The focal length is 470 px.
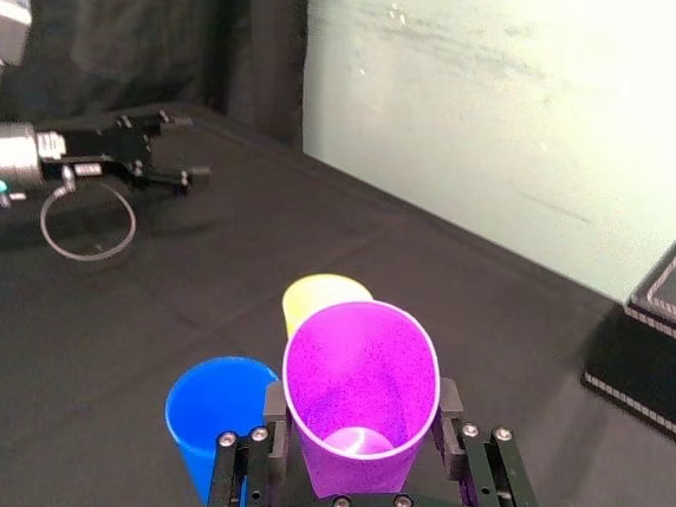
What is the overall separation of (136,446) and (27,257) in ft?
0.89

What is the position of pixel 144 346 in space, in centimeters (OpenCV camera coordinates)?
(-16.1, 7.8, 38.4)

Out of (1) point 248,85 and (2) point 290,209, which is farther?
(1) point 248,85

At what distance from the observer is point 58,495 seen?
278mm

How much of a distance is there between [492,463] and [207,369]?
0.17m

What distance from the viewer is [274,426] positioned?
6.31 inches

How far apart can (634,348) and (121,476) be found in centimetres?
36.8

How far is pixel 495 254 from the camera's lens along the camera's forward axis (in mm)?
543

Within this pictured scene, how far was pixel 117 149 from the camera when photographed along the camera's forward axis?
17.24 inches

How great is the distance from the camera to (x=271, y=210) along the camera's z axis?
587mm

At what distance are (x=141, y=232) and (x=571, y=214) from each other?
0.64 metres

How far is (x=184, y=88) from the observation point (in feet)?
2.90

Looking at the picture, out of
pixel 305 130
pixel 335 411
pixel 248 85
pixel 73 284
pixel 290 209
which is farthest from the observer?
pixel 305 130

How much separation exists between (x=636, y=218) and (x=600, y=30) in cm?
26.7

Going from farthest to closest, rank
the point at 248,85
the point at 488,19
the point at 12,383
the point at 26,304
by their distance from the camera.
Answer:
the point at 248,85, the point at 488,19, the point at 26,304, the point at 12,383

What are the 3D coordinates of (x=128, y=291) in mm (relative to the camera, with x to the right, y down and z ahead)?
(-200, 36, 438)

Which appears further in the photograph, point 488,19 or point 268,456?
point 488,19

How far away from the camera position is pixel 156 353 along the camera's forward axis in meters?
0.38

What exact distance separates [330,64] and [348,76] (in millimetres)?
56

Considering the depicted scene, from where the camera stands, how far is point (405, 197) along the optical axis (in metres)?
0.98

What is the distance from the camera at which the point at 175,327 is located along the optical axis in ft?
1.33

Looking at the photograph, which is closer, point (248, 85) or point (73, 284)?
point (73, 284)

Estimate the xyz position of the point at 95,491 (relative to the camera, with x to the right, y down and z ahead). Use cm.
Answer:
(-15.1, 14.7, 28.3)
